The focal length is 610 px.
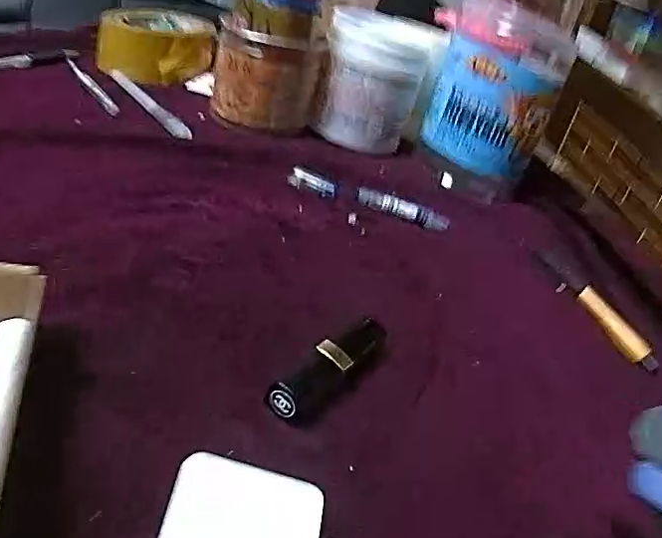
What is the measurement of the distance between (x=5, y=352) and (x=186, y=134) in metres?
0.268

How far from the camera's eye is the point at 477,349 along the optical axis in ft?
1.096

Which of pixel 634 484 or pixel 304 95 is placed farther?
pixel 304 95

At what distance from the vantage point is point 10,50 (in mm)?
519

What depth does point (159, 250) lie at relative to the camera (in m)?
0.314

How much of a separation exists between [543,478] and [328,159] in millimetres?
285

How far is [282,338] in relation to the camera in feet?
0.940

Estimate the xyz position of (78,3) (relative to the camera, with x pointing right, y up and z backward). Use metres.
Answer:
(-0.510, 0.633, -1.212)

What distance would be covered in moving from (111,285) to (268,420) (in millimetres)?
103

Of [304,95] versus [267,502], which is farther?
[304,95]

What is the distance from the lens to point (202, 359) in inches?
10.22

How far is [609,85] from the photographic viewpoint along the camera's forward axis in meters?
1.255

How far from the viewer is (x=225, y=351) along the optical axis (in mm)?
268

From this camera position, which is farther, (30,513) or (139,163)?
(139,163)

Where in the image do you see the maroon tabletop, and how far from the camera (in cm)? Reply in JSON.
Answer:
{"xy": [182, 247], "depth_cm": 32.2}

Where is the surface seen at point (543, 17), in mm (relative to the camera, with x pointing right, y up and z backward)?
(175, 208, -442)

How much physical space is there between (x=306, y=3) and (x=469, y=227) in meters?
0.200

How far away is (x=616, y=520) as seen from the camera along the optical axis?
0.267 meters
